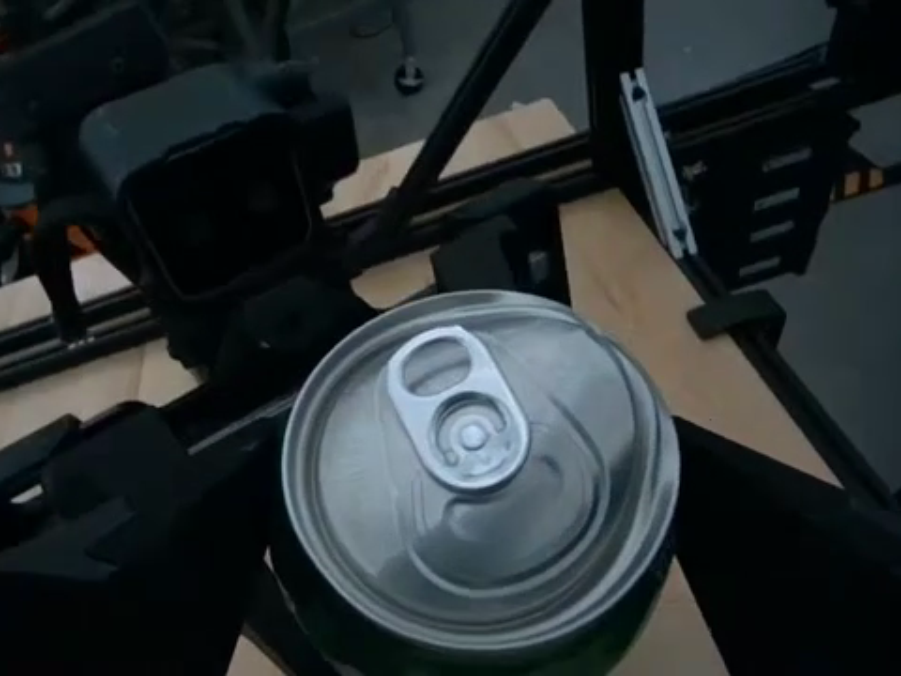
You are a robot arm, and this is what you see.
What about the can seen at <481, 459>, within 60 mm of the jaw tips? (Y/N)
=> Y
